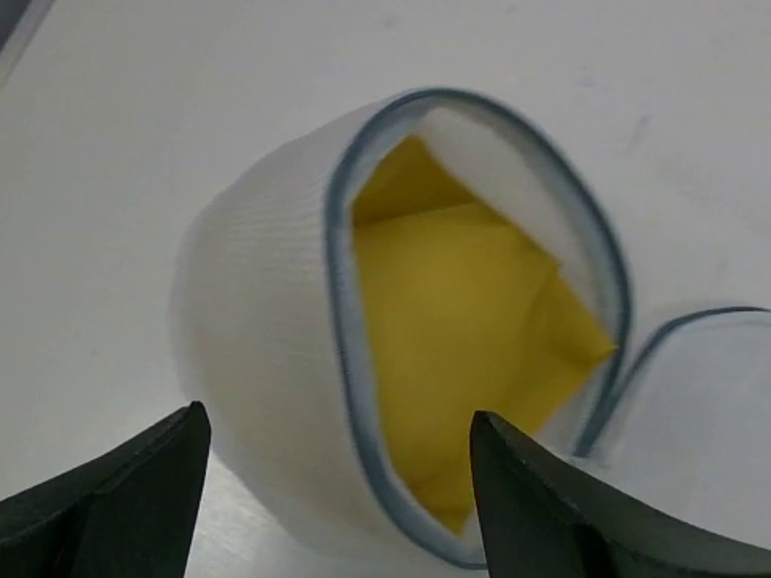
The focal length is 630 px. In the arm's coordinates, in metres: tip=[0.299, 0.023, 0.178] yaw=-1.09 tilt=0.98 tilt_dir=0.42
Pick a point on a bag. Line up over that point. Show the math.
Bag: pixel (470, 312)
Where the gripper would land: (334, 419)
Gap right in the picture ≈ 0.054 m
Gap up in the picture ≈ 0.041 m
Picture right, in the arm's axes = (cos(yaw), sin(yaw)) = (cos(-1.09), sin(-1.09)) = (0.462, -0.887)
Picture up, in the arm's axes = (-sin(yaw), cos(yaw)) = (0.887, 0.462)
Move = gap right × picture right + gap up × picture up = 0.054 × (0.462, -0.887) + 0.041 × (0.887, 0.462) = (0.061, -0.029) m
New position = tip + move = (0.299, 0.023) + (0.061, -0.029) = (0.360, -0.006) m
Distance to move = √(0.061² + (-0.029)²) = 0.068 m
Lined up to begin with (within 0.02 m)? 0.068 ≥ 0.02, so no
